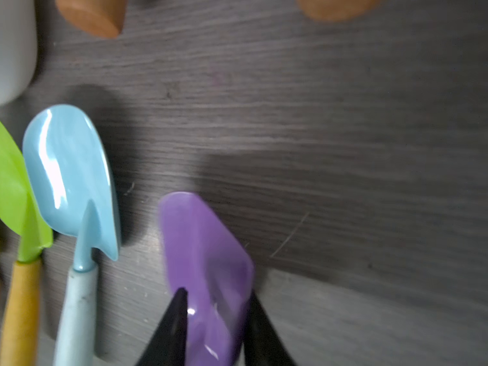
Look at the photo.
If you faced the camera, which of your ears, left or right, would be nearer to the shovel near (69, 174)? Right
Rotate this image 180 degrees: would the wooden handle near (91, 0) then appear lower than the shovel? Yes
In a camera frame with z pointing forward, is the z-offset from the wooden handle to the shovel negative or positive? Positive
